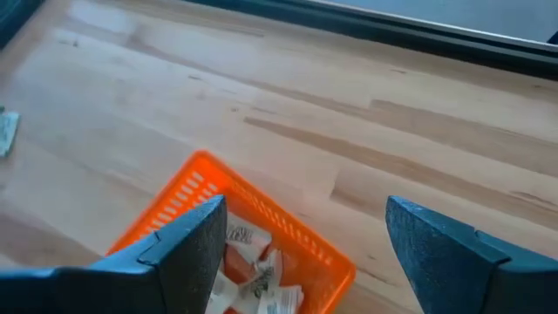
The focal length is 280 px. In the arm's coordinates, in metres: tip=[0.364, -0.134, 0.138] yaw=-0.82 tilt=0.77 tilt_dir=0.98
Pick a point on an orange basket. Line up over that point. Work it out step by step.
Orange basket: at (318, 269)
Where the gripper would land: (332, 243)
Gap right in the picture ≈ -0.013 m
Gap up in the picture ≈ -0.020 m
Picture right, in the arm's axes = (cos(yaw), sin(yaw)) = (cos(-0.82), sin(-0.82)) = (0.682, -0.731)
Picture up, in the arm's axes = (-sin(yaw), cos(yaw)) = (0.731, 0.682)
Move = gap right × picture right + gap up × picture up = -0.013 × (0.682, -0.731) + (-0.020) × (0.731, 0.682) = (-0.023, -0.004) m
New position = tip + move = (0.364, -0.134) + (-0.023, -0.004) = (0.341, -0.138) m
Distance to move = √((-0.023)² + (-0.004)²) = 0.023 m
Lined up before the move (within 0.02 m)? 0.023 ≥ 0.02, so no
